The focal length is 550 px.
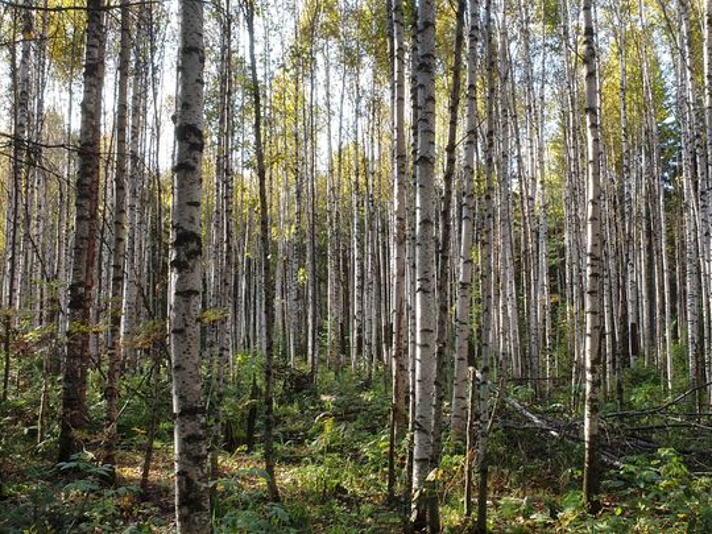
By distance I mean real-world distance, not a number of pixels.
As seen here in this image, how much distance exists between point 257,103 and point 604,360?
29.2 feet

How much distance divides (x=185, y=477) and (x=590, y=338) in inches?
156

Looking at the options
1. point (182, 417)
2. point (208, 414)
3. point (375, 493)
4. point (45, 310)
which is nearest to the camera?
point (182, 417)

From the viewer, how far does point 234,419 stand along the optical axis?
29.6 ft

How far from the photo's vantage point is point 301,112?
62.8ft

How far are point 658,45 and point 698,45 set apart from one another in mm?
2370

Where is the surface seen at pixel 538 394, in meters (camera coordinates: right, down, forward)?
(3.72, 2.60, 10.92)

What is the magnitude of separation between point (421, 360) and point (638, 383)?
12.1 meters

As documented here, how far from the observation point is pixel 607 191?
1465cm

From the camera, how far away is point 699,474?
222 inches

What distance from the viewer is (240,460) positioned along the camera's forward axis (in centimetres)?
747

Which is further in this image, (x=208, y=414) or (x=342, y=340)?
(x=342, y=340)

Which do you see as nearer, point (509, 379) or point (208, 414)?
point (208, 414)

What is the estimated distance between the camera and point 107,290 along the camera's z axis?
1643 cm

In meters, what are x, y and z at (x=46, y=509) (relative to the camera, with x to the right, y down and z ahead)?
(-2.50, 1.97, 4.59)

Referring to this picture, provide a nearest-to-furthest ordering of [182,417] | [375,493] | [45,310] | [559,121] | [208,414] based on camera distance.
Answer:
[182,417] → [45,310] → [375,493] → [208,414] → [559,121]

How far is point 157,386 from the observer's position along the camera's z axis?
5.45 m

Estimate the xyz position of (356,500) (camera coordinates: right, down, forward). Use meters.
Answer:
(0.01, 2.55, 5.97)

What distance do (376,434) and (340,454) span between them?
91cm

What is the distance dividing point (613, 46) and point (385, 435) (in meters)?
15.2

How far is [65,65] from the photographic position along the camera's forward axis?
1690cm

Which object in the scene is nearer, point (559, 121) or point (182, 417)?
point (182, 417)

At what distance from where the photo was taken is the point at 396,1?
6.51 metres
